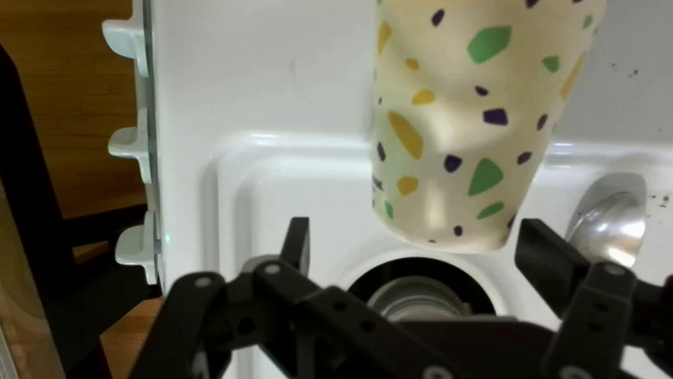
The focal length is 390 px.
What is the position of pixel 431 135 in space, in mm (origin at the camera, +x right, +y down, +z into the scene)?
(33, -20, 136)

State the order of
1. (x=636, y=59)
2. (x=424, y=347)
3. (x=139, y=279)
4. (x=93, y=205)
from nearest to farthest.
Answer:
1. (x=424, y=347)
2. (x=636, y=59)
3. (x=139, y=279)
4. (x=93, y=205)

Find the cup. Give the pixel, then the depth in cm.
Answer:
(462, 121), 13.1 cm

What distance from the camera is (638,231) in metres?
0.199

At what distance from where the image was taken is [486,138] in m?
0.132

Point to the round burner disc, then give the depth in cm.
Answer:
[417,296], 23.0 cm

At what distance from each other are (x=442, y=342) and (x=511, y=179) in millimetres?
76

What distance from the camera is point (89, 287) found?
0.409m

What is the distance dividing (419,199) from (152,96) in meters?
0.193

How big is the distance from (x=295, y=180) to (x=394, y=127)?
0.096m

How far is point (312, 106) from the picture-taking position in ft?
0.676

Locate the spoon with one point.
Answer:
(612, 226)

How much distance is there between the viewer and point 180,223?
219mm

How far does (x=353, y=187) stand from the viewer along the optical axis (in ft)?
0.747

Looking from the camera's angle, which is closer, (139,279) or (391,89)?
(391,89)

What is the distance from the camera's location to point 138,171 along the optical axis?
3.938ft

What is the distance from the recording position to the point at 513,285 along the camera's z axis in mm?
235

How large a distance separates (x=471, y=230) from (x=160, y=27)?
18.5 centimetres

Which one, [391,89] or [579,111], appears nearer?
[391,89]

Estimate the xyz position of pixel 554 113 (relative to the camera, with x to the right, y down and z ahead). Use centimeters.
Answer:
(7.6, -2.7, 13.6)

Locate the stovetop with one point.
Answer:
(273,79)
